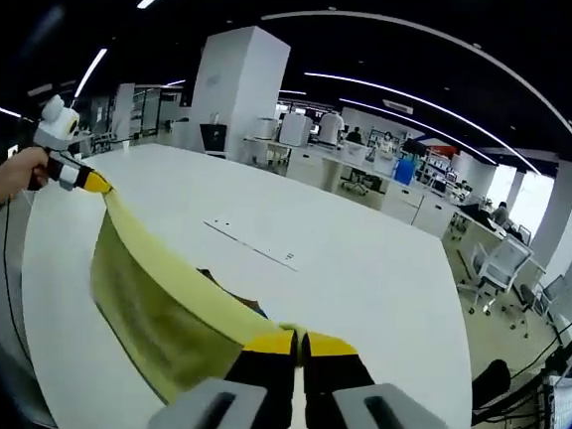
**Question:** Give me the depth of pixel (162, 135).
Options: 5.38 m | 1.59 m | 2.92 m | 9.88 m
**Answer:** 5.38 m

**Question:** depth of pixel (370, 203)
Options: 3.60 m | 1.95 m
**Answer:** 3.60 m

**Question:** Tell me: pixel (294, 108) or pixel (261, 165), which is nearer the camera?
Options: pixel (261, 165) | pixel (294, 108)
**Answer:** pixel (261, 165)

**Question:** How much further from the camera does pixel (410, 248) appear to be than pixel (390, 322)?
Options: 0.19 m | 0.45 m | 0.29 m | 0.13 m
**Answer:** 0.29 m

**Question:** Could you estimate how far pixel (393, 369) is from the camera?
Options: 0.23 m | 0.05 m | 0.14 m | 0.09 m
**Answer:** 0.23 m

